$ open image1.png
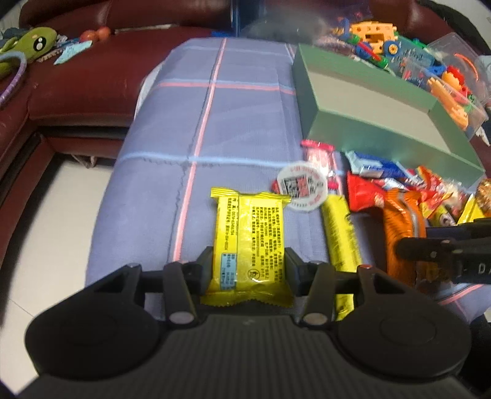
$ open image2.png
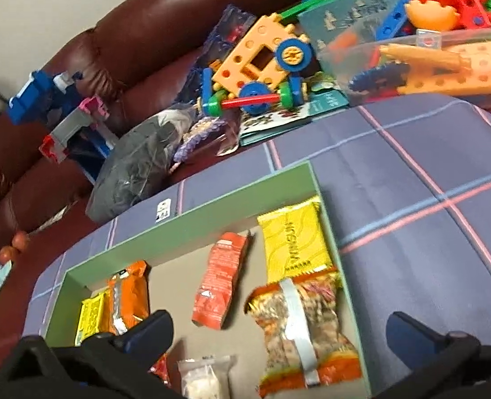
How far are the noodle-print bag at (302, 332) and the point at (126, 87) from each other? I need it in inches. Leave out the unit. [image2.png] 38.1
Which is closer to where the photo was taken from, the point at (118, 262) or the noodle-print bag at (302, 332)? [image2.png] noodle-print bag at (302, 332)
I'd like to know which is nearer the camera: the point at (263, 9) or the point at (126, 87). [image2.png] point at (263, 9)
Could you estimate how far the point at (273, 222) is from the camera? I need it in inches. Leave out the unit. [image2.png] 13.2
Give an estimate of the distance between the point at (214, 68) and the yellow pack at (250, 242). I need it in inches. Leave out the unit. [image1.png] 13.4
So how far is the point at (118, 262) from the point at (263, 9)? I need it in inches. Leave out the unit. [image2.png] 28.6
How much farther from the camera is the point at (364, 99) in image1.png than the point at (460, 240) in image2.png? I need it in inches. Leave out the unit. 5.1
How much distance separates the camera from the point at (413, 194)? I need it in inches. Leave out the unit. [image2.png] 12.0
